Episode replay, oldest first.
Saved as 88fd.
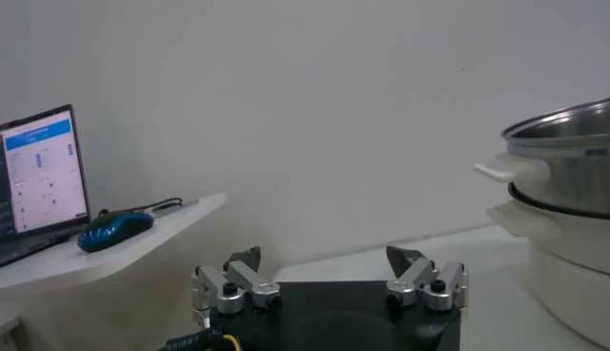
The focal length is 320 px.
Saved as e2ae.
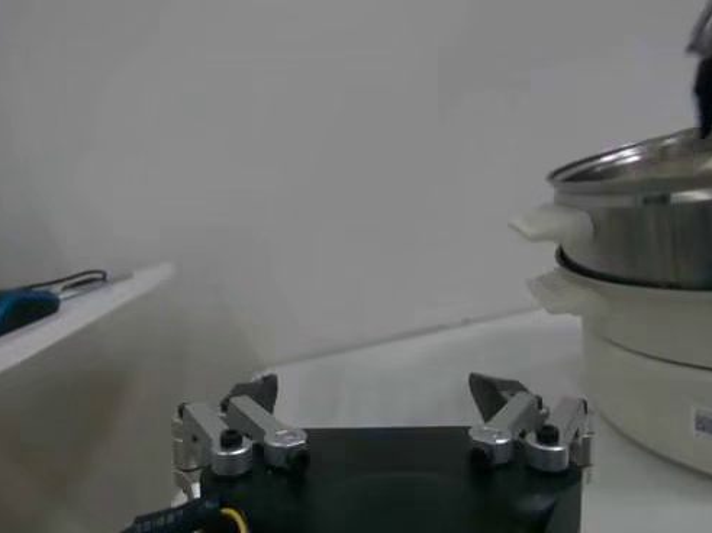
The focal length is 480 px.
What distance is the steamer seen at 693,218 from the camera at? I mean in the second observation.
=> 28.4 centimetres.
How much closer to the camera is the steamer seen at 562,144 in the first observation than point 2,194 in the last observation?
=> 46.2 centimetres.
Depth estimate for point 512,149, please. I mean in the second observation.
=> 67.6 centimetres.
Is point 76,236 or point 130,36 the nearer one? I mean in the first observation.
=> Point 76,236.
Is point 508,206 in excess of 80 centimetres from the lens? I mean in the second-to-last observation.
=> No.
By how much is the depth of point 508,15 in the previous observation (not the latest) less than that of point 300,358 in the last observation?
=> 19.1 centimetres.
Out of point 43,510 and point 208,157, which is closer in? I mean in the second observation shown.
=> Point 208,157.
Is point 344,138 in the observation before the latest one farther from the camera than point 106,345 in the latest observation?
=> No.
